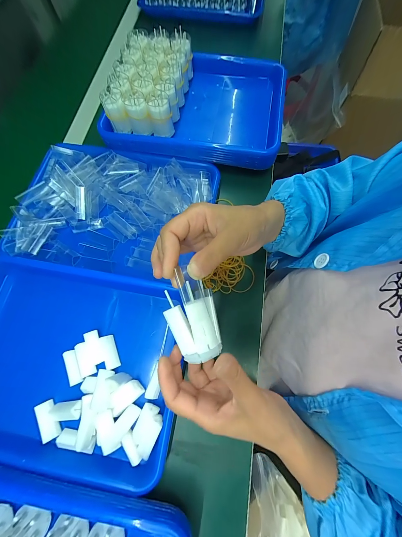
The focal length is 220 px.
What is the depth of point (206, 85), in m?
0.37
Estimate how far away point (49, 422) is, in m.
0.28
